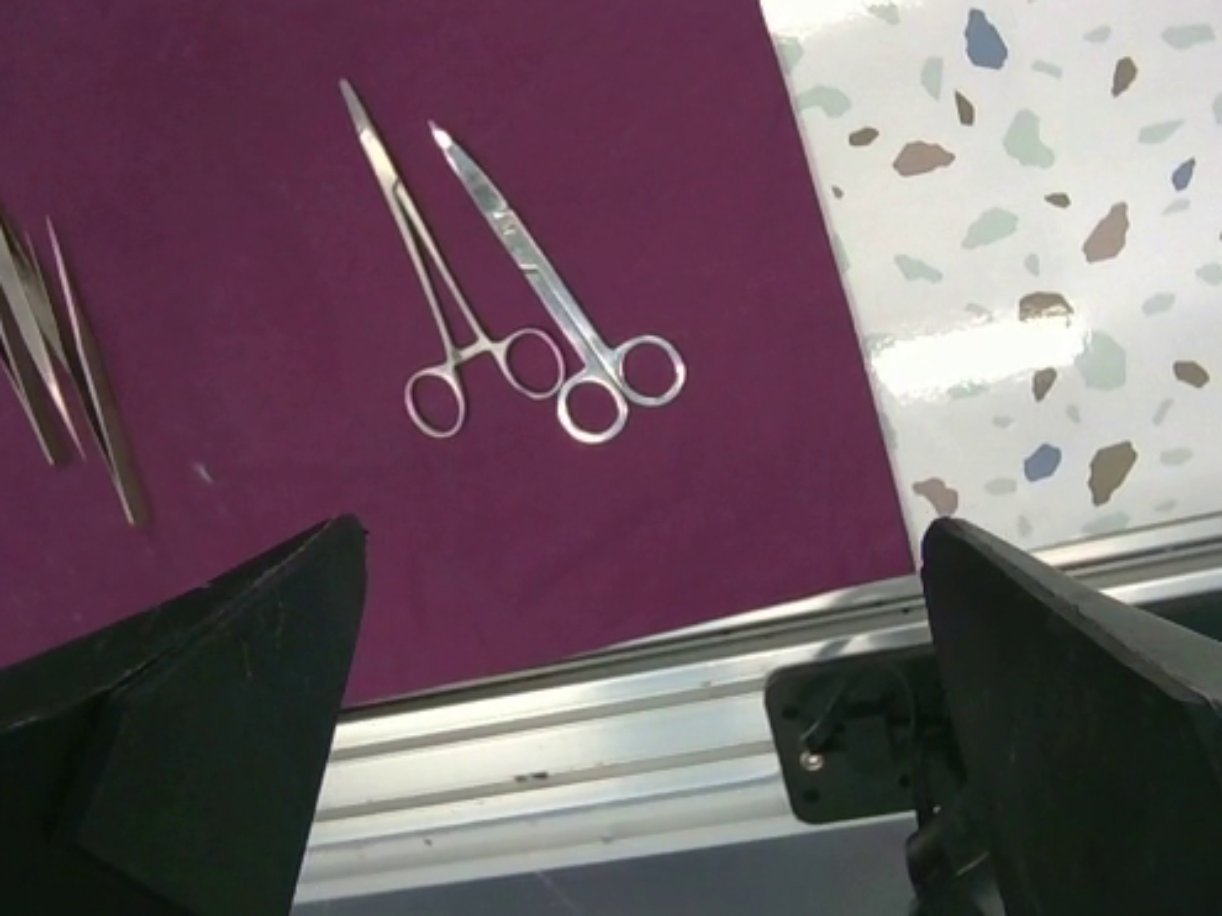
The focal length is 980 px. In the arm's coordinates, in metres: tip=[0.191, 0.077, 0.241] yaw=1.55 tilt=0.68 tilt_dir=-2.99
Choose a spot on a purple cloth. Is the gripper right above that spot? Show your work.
Purple cloth: pixel (124, 16)
Going straight down, the gripper lands at: (732, 351)
Gap right in the picture ≈ -0.234 m
Gap up in the picture ≈ 0.128 m
Picture right, in the arm's axes = (cos(yaw), sin(yaw)) = (cos(1.55), sin(1.55)) = (0.021, 1.000)
Picture up, in the arm's axes = (-sin(yaw), cos(yaw)) = (-1.000, 0.021)
Move = gap right * picture right + gap up * picture up = -0.234 * (0.021, 1.000) + 0.128 * (-1.000, 0.021) = (-0.133, -0.231) m
Goal = tip + move = (0.191, 0.077) + (-0.133, -0.231) = (0.058, -0.154) m
Distance to move = sqrt((-0.133)^2 + (-0.231)^2) = 0.267 m
Lined up (within 0.02 m)? 0.267 >= 0.02, so no
